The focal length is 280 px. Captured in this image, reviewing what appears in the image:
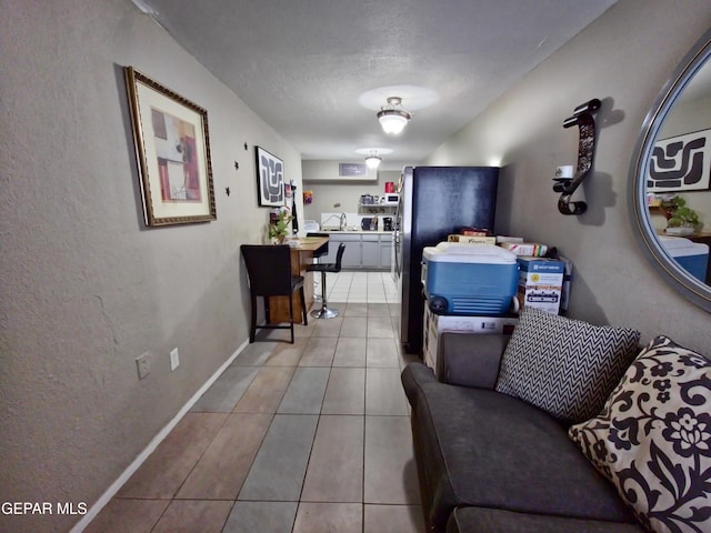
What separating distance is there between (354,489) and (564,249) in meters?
1.67

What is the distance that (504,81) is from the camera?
2143mm

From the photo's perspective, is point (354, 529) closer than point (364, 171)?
Yes

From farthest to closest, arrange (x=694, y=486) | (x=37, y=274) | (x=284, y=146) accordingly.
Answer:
(x=284, y=146), (x=37, y=274), (x=694, y=486)

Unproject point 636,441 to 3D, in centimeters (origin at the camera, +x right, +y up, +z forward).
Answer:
(81, -51, 82)

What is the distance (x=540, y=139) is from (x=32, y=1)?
2490 mm

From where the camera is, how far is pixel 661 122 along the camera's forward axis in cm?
106

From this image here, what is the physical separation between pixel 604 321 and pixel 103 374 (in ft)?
7.57

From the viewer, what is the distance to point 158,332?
156 cm

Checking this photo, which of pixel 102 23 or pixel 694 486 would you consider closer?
pixel 694 486

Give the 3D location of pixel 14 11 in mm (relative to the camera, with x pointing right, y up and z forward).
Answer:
(-1095, 820, 909)

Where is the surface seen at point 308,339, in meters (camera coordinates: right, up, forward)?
(-0.47, -0.73, 2.83)

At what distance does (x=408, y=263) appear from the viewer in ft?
8.04

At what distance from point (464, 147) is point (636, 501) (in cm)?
335

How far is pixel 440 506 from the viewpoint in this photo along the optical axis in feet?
2.85

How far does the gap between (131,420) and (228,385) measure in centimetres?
73

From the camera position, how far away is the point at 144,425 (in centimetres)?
147

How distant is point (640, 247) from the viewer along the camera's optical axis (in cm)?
115

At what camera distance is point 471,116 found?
2.95m

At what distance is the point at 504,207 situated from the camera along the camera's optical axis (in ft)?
7.59

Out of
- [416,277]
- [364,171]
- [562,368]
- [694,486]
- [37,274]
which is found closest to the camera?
[694,486]

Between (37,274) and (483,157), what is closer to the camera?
(37,274)

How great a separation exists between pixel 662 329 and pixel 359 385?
165cm
